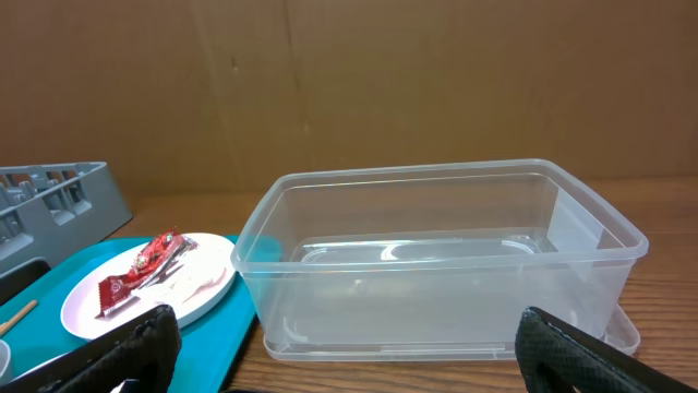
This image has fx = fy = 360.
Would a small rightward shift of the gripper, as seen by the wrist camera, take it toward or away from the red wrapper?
away from

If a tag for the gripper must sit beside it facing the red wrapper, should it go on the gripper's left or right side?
left

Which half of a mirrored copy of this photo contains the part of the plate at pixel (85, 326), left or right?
right

